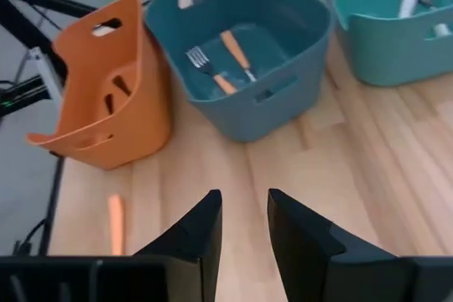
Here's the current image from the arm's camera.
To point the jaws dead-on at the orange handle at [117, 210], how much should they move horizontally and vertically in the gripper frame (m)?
left 0.164 meters, then down 0.162 meters
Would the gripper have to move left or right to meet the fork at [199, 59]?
left
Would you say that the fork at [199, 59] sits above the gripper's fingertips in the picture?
yes
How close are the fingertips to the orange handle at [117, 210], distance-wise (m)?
0.336 meters
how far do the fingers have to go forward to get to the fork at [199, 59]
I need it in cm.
42.7 centimeters
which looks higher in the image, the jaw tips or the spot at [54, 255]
the jaw tips
